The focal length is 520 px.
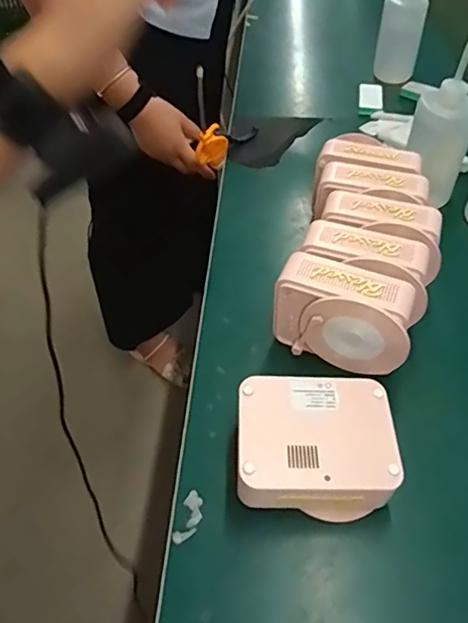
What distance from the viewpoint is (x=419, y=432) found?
23.52 inches

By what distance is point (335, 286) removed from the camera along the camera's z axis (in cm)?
46.6

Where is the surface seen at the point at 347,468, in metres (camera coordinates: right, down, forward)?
(0.088, 0.121, 0.403)

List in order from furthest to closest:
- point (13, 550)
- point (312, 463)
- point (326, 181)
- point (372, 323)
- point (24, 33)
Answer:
point (13, 550) > point (326, 181) > point (372, 323) > point (312, 463) > point (24, 33)

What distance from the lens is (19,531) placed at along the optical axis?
1.352 meters

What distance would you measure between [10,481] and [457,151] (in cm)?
130.3

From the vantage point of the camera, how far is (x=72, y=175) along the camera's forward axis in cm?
34.4

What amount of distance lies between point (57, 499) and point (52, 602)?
0.232 m

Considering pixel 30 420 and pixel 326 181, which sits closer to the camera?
pixel 326 181

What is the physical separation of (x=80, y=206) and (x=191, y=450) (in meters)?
1.096

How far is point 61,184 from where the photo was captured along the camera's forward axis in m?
0.346

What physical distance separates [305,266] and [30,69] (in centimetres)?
28.3

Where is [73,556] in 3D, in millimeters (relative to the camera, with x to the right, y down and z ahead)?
(-398, 610, 1351)

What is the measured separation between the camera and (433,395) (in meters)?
0.605

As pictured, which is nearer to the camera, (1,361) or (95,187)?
(95,187)

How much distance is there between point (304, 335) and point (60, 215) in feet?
3.553

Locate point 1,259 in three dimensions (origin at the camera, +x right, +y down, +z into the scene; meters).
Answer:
(-0.651, -0.148, 1.481)

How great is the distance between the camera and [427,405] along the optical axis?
0.603 metres

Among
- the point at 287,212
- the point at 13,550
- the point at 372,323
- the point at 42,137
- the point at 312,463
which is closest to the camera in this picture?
the point at 42,137

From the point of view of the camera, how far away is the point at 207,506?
1.439 feet

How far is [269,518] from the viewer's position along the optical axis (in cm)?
42.7

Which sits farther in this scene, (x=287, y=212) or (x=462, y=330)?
(x=287, y=212)

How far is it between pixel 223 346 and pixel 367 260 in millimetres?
176
